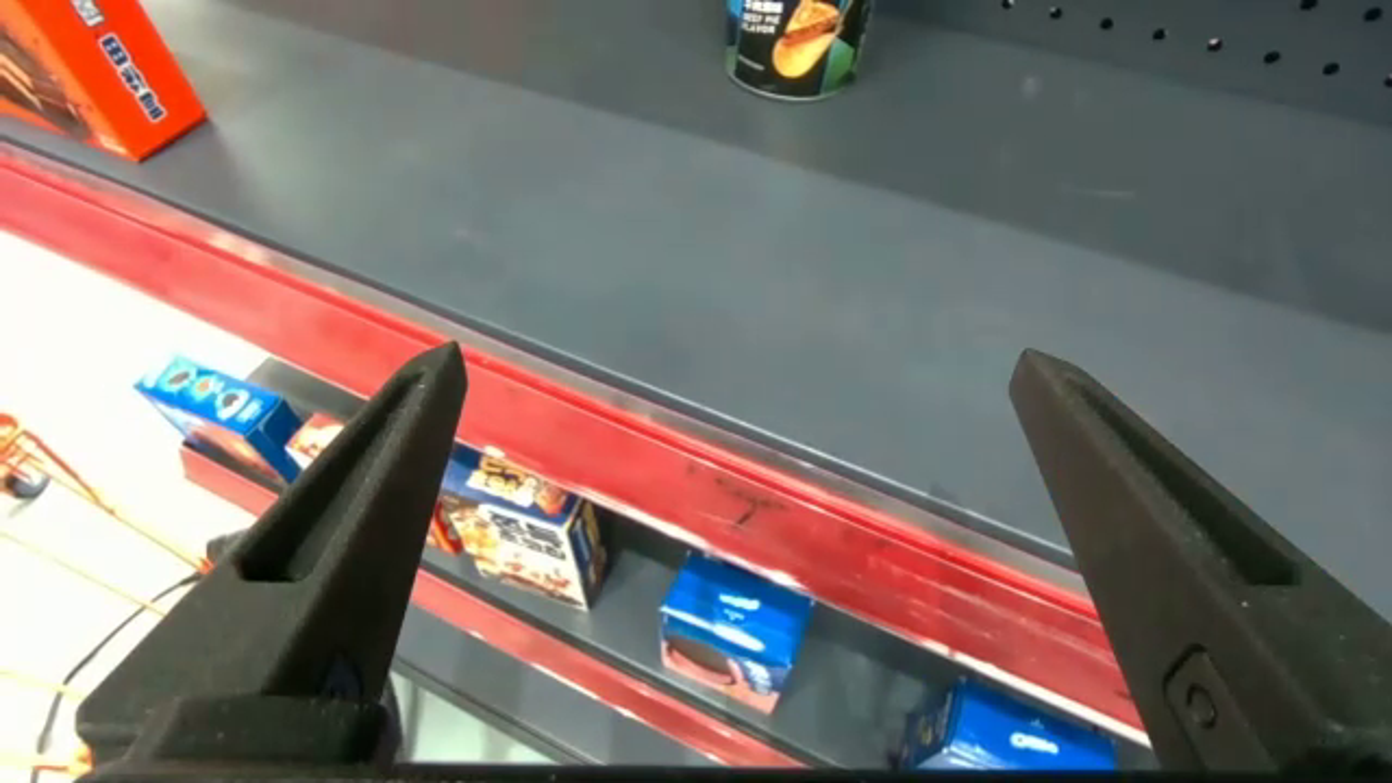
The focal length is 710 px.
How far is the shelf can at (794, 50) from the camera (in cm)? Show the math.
True size ≈ 6.8 cm
Opposite edges: (727, 50), (860, 50)
Apparent size = 860 - 727 = 133 px
Distance = focal length · true size / apparent size = 710 · 6.8 / 133 = 36.3 cm
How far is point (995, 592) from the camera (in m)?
0.246
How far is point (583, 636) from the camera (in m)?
0.574
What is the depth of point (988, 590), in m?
0.247
